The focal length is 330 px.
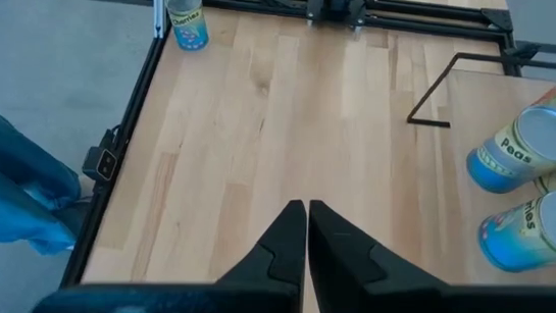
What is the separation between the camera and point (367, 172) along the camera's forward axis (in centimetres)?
59.2

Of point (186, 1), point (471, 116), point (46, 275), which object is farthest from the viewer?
point (46, 275)

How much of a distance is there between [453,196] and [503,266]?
21.7cm

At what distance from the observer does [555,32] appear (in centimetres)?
191.0

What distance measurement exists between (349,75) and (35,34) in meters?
1.938

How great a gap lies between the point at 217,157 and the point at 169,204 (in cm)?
11.6

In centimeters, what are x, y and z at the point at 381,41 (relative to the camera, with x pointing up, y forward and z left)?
(25.2, 73.1, -22.5)

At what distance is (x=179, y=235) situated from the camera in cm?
52.5

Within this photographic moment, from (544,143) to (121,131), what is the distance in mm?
617

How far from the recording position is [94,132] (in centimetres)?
153.3

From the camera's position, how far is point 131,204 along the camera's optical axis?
0.543 meters

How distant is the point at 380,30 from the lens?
74.6 cm

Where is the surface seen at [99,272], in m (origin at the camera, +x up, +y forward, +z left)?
(-0.180, 0.494, 0.277)

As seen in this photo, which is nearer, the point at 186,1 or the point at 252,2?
the point at 186,1

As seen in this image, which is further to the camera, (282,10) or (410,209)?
(282,10)

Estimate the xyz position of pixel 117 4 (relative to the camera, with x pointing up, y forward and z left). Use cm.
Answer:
(89.0, 190.5, 93.9)

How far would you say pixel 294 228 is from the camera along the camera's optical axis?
82 mm

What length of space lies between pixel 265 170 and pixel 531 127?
0.373m

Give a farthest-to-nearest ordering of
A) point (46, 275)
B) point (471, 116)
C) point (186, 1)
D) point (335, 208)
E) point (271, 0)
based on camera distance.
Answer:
point (46, 275) → point (271, 0) → point (186, 1) → point (335, 208) → point (471, 116)

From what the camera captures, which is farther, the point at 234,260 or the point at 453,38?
the point at 453,38

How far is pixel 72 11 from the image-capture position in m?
1.879

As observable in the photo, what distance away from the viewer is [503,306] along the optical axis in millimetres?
33

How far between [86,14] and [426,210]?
6.880ft
